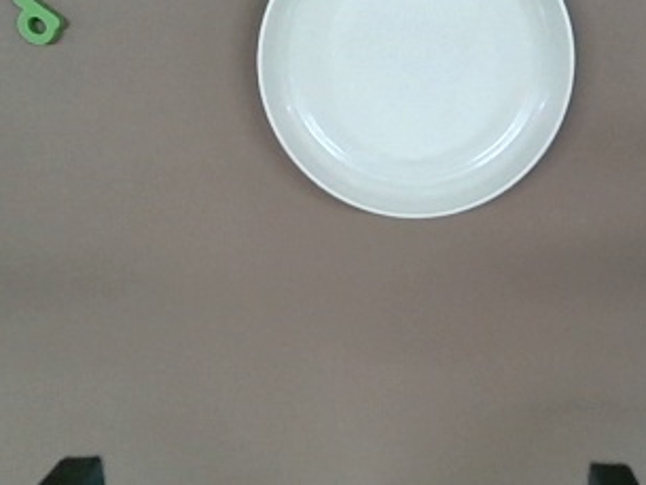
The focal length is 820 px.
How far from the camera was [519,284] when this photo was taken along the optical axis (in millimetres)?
576

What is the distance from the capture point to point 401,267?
1.899ft

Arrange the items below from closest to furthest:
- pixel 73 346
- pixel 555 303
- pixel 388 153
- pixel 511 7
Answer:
pixel 511 7
pixel 388 153
pixel 555 303
pixel 73 346

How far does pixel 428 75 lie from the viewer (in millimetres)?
524

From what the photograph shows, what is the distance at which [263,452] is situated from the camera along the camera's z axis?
2.112 ft

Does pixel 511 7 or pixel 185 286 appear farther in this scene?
pixel 185 286

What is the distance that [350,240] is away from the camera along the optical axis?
574 mm

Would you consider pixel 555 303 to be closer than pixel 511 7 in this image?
No

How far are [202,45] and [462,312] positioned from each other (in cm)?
25.8

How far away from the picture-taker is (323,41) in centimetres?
52.1

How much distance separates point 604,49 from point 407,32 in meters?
0.129

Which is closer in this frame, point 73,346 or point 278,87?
point 278,87

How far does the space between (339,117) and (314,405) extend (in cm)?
22.2

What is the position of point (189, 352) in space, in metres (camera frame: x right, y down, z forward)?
(-0.096, 0.079, 0.617)

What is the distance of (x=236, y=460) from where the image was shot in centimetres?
64.9

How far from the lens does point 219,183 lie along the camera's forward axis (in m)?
0.567

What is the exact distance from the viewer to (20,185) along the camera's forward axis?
0.579 metres

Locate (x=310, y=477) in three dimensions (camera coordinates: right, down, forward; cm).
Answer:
(-0.8, 18.0, 64.9)

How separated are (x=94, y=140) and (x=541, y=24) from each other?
30.4cm

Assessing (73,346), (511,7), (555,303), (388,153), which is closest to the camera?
(511,7)

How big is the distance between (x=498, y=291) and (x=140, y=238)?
0.832 feet

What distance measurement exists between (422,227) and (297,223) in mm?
86

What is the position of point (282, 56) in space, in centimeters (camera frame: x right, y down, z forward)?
(-2.5, -11.9, 52.0)
